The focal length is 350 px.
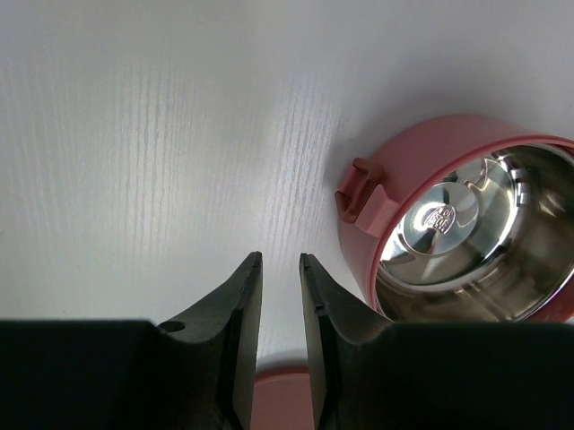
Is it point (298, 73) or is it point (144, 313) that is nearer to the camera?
point (298, 73)

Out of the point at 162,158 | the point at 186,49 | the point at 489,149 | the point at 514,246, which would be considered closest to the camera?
the point at 489,149

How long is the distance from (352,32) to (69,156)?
17.5 cm

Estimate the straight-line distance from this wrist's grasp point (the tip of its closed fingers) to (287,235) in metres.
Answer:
0.09

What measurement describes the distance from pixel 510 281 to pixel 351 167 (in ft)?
0.44

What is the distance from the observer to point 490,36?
198mm

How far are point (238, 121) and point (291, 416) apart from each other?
10.12 inches

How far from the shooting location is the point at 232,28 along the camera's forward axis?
0.18 meters

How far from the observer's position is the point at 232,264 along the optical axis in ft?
0.80

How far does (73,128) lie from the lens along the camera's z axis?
0.637 feet

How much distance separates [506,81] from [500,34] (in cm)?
2.8

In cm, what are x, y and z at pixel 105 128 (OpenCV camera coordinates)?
(-10.3, -5.1, 19.6)

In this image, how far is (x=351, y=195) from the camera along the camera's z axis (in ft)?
0.71

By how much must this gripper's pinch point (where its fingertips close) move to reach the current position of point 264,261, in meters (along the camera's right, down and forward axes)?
(-0.015, 0.011, 0.096)

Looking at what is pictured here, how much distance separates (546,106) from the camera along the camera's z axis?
22.0 centimetres

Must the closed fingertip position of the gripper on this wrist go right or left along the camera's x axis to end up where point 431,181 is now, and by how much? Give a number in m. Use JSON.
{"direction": "right", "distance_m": 0.069}

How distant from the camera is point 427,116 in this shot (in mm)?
214

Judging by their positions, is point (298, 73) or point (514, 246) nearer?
point (298, 73)

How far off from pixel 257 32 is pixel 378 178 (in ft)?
0.33

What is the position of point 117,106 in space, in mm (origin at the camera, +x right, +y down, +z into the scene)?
(-94, -62, 192)

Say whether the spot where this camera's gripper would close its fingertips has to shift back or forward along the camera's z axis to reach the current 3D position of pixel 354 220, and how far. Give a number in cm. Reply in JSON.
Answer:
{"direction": "forward", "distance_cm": 4.6}

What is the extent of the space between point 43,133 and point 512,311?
12.01 inches

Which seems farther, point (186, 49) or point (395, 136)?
point (395, 136)

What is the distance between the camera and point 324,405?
2.99 inches

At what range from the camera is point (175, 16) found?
0.18m

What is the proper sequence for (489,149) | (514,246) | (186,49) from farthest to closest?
(514,246) > (186,49) > (489,149)

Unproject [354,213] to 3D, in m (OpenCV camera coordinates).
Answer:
(0.037, -0.003, 0.195)
